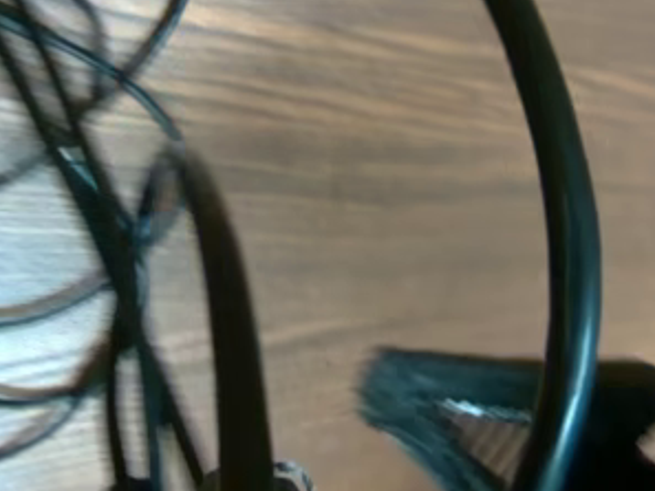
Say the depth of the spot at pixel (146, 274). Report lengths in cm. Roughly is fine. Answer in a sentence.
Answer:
The camera is separated from the spot at pixel (146, 274) by 35 centimetres.
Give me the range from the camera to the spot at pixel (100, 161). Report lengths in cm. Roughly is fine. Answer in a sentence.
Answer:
The z-distance from the camera to the spot at pixel (100, 161) is 31 centimetres.
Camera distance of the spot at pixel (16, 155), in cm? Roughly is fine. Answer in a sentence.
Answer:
From the lens, the spot at pixel (16, 155) is about 29 centimetres away.
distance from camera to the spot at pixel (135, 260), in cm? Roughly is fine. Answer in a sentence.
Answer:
The camera is separated from the spot at pixel (135, 260) by 34 centimetres.
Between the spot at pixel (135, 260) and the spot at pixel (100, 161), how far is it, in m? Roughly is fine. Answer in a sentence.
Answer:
Going straight from the spot at pixel (100, 161) to the spot at pixel (135, 260) covers 0.06 metres.
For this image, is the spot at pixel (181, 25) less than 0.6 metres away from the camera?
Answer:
Yes.
